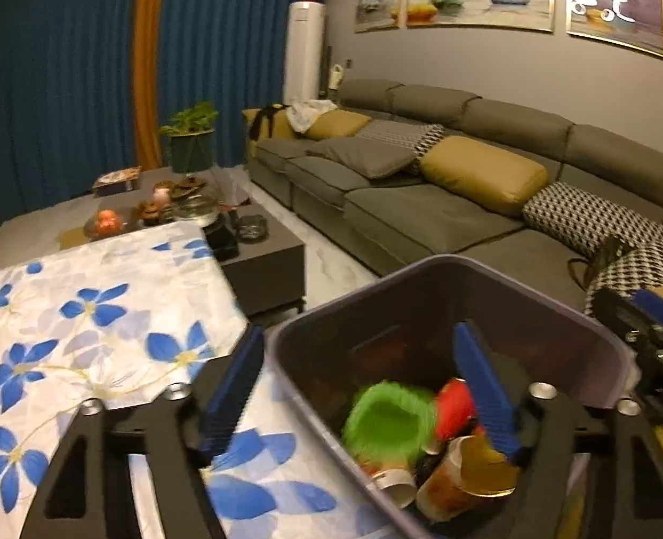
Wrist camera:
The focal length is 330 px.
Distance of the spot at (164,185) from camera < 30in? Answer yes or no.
No.

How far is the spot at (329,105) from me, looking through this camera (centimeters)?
231.2cm.

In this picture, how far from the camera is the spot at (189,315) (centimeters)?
32.2cm.

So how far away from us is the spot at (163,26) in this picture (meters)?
2.047m.

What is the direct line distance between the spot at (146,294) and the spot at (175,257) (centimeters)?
8.6cm.

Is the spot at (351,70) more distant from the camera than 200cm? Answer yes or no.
Yes.

